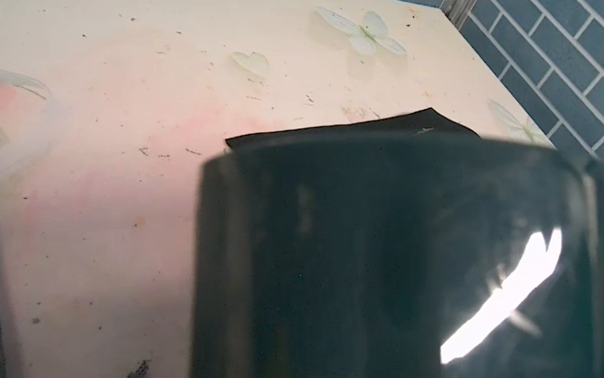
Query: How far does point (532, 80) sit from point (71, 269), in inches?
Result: 25.0 in
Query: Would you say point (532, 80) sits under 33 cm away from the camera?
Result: no
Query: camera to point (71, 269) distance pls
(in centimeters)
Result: 26.0 cm
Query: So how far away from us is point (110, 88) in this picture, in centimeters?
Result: 34.7 cm
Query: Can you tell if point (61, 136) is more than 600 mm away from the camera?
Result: no
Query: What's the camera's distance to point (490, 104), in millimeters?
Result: 552 mm
